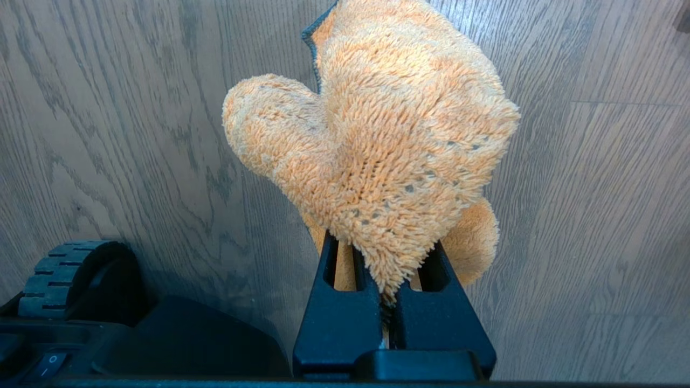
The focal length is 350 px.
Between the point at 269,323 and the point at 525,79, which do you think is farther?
the point at 269,323

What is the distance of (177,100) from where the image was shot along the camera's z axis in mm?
394

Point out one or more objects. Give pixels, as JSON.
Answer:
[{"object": "cloth", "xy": [377, 150]}]

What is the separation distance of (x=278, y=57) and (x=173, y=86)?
0.407 feet

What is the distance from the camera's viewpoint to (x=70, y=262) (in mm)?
392

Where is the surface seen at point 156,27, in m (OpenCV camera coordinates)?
(-0.199, -0.175, 0.363)

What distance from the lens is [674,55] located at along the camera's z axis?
0.36 m

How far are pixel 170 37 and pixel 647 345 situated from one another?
0.78 m

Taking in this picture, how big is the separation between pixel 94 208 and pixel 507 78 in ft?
1.74

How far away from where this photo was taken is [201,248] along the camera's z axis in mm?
479

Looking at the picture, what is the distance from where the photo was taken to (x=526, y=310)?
0.51 metres

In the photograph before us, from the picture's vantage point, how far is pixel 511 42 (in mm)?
358

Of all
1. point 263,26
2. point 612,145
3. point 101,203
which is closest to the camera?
point 263,26

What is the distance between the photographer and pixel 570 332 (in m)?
0.53

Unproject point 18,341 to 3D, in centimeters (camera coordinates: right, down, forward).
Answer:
(-30.2, 13.6, 32.2)

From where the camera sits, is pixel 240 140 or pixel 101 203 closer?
pixel 240 140

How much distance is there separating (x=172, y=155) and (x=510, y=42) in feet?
1.32

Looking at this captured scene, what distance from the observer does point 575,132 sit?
0.40 meters
